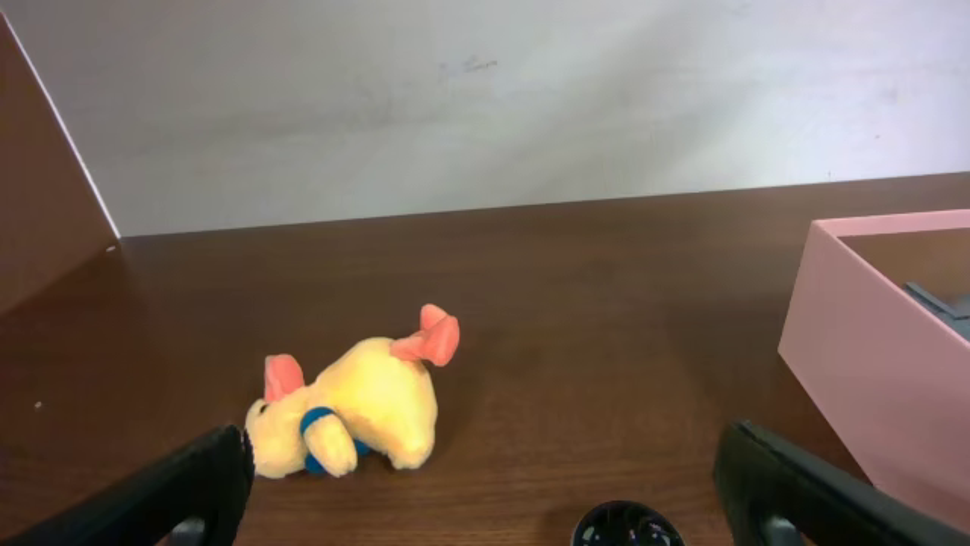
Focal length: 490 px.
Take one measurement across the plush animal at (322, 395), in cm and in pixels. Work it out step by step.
Physical size: about 11.6 cm
Edges: (254, 403), (430, 385)
Apparent size = sqrt((430 - 254)^2 + (403 - 385)^2) = 177 px
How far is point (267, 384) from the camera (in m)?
0.32
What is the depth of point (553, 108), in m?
0.56
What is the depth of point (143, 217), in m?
0.66
